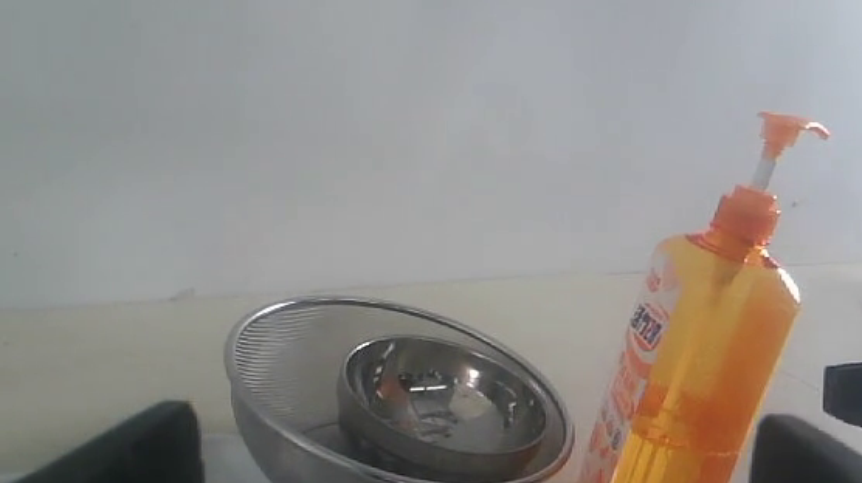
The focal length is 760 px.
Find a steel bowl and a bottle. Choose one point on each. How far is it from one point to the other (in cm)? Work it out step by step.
Steel bowl: at (287, 349), depth ≈ 45.0 cm
Bottle: at (718, 304), depth ≈ 43.2 cm
Offset in the image plane ≈ 25.0 cm
Depth offset = 45.0 − 43.2 = 1.8 cm
Total distance = √(offset in the image plane² + depth offset²) = √(25.0² + 1.8²) = 25.1 cm
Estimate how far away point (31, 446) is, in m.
0.447
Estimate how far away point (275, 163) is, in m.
0.677
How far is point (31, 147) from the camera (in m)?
0.552
